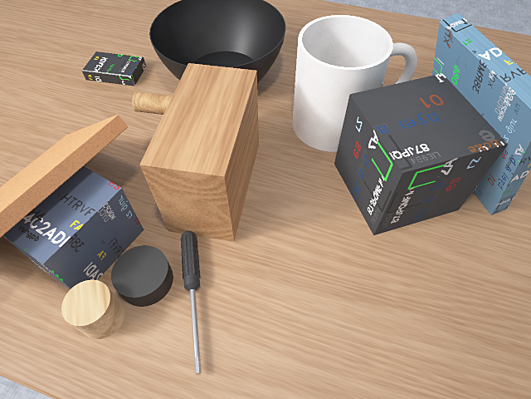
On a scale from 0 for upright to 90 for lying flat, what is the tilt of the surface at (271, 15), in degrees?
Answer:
13
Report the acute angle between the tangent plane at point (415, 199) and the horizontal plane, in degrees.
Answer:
90
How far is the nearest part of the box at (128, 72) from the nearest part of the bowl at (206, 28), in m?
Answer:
0.040
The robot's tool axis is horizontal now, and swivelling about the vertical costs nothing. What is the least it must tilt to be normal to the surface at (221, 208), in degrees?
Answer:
0
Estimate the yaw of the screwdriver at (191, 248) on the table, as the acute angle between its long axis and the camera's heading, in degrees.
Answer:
10
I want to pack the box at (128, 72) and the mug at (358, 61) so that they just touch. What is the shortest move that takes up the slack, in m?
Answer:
0.179
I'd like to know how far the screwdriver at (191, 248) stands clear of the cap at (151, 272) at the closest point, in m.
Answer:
0.008
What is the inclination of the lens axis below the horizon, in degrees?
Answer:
55
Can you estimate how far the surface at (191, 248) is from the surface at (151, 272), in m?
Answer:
0.034
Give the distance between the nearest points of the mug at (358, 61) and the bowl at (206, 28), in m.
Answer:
0.028
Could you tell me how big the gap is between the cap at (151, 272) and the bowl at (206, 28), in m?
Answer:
0.161
